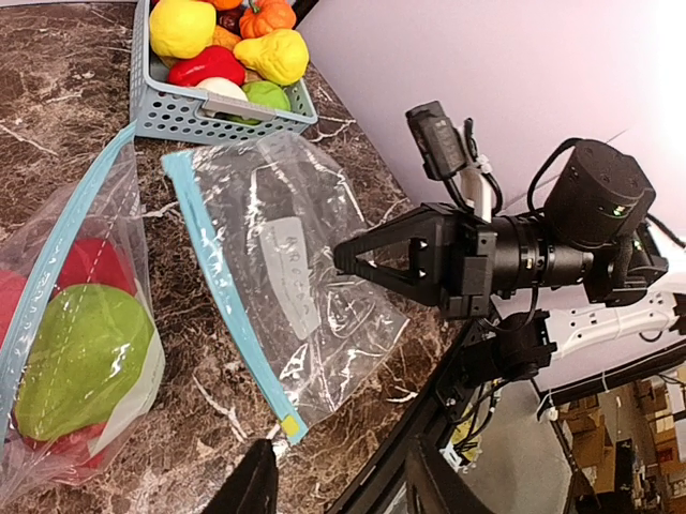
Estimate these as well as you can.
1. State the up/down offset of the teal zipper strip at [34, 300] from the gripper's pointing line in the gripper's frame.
up 23mm
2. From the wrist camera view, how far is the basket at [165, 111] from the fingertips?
342mm
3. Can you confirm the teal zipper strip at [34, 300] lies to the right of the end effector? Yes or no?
no
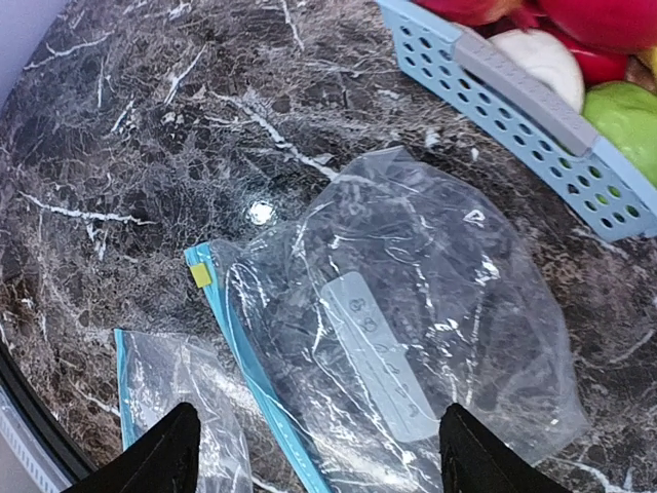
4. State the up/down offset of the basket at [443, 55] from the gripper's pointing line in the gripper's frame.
up 111mm
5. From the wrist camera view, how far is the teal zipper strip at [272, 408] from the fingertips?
122mm
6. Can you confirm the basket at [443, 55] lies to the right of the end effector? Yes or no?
yes
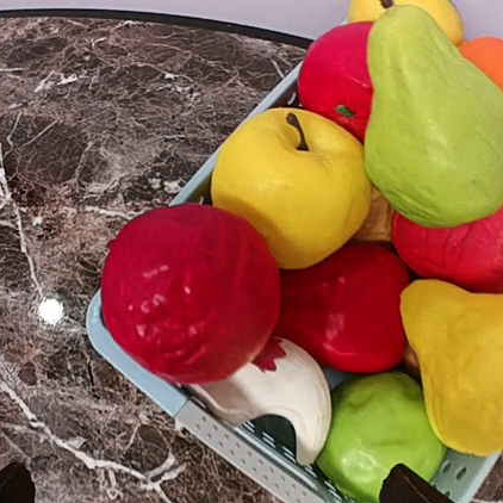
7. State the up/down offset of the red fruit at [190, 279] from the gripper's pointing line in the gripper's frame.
up 31mm
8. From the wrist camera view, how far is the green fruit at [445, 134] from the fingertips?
135mm
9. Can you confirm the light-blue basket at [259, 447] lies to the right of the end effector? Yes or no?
yes
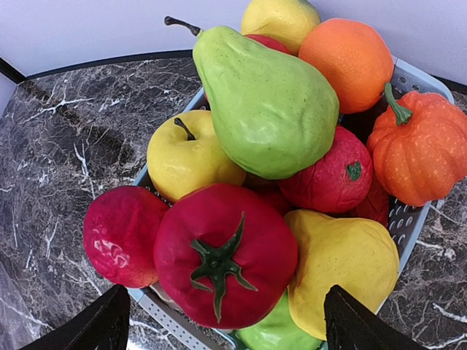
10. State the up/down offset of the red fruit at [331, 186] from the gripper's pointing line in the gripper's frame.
up 21mm
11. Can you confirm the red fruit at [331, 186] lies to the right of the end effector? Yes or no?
yes
